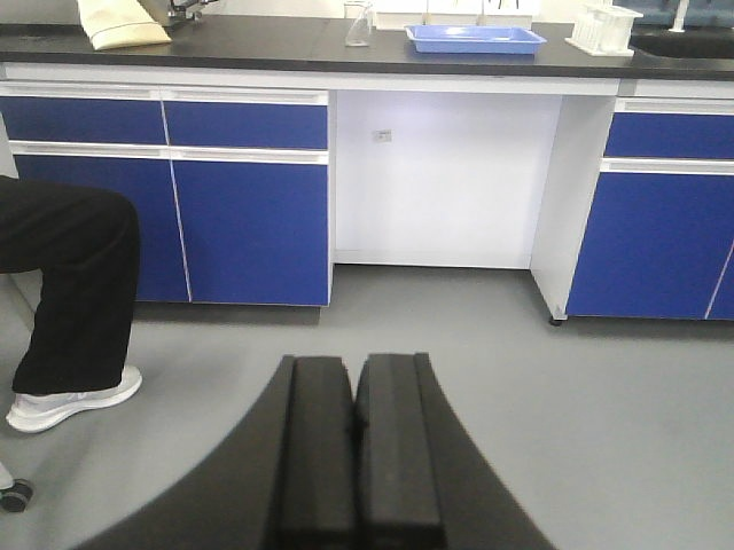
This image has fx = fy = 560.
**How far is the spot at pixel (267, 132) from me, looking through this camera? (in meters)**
Around 1.343 m.

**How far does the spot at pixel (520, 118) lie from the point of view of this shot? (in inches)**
About 65.2 in.

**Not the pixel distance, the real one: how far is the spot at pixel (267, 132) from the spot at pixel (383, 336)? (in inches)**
I get 25.6 in.

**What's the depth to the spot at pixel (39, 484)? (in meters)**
Roughly 1.125 m.

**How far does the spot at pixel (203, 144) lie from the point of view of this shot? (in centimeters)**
Close to 136.2 cm.

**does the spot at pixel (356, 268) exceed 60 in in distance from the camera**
yes

